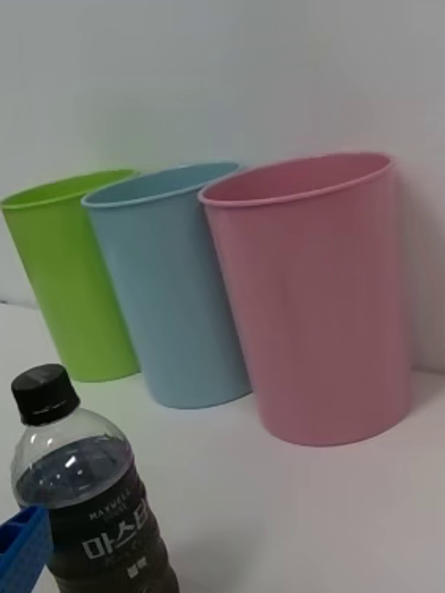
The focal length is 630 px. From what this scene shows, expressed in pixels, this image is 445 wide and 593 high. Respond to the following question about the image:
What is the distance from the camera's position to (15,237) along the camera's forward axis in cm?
70.9

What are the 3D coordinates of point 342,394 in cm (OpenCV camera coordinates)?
(9.9, 8.1, 50.1)

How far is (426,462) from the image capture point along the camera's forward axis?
47.4 cm

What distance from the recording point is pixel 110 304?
70.2 centimetres

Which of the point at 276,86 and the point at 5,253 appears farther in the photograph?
the point at 5,253

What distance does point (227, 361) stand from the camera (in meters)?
0.61

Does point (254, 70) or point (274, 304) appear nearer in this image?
point (274, 304)

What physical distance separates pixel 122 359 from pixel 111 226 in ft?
0.67

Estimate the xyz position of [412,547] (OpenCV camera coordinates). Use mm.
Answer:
(127, 169, 397)

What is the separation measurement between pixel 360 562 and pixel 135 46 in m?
0.57

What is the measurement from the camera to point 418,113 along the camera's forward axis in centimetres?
51.7

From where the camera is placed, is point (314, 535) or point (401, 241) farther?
point (401, 241)

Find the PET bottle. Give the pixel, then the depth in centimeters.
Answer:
(97,533), 34.1 centimeters

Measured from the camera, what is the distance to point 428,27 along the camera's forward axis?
19.24 inches

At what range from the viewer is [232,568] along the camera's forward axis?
42.1cm

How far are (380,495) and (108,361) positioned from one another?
1.238 ft

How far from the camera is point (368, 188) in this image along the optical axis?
0.45m

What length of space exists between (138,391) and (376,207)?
359mm
